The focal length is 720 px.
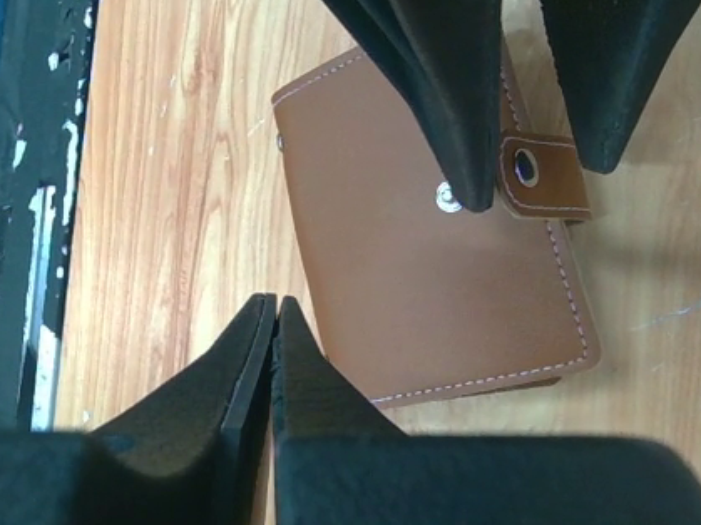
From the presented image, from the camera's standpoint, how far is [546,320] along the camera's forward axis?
185mm

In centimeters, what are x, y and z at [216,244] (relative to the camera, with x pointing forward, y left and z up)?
(25.9, 4.9, 0.7)

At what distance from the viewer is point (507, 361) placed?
0.19 meters

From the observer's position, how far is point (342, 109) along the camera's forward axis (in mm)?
215

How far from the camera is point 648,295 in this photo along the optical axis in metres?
0.19

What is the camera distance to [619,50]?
13.8 centimetres

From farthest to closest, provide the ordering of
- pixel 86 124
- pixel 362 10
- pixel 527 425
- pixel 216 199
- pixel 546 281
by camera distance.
pixel 86 124 → pixel 216 199 → pixel 527 425 → pixel 546 281 → pixel 362 10

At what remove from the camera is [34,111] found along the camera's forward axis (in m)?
0.31

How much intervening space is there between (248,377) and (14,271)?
25.3cm

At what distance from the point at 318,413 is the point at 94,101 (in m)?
0.24

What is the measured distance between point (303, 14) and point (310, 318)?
10.4 cm

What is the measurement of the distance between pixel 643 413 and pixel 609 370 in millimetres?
13

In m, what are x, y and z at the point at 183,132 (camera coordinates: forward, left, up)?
(0.267, 0.064, 0.049)

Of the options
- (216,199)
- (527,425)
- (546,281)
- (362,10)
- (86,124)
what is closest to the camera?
(362,10)

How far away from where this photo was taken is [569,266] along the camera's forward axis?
183mm

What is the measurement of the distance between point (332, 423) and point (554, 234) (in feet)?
0.39

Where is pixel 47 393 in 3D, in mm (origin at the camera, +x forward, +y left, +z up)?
(300, 129, -56)

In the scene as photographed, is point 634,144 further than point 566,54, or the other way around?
point 634,144

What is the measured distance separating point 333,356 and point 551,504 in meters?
0.19

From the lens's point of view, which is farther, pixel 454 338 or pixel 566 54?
pixel 454 338

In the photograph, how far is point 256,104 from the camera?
0.826 ft

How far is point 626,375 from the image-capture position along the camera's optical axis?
7.69 inches
